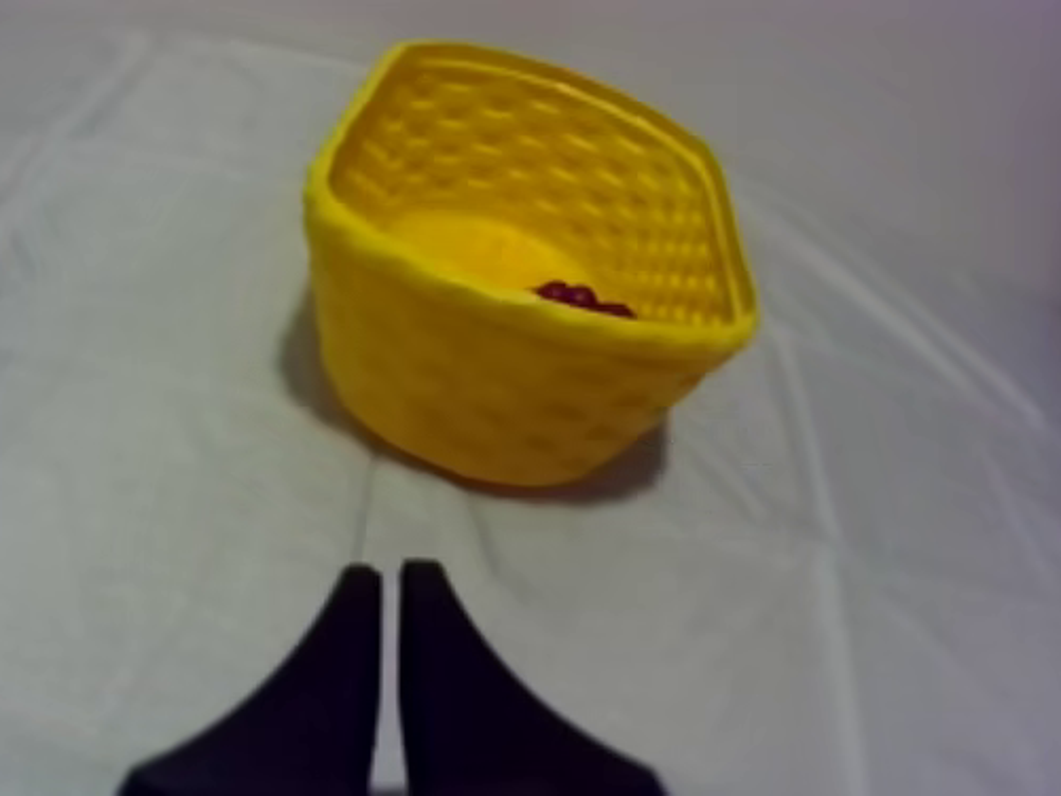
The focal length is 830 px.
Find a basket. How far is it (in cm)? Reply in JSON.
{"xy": [536, 360], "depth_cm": 27.5}
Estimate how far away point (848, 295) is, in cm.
53.6
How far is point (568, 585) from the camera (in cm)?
31.9
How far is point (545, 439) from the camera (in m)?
0.311
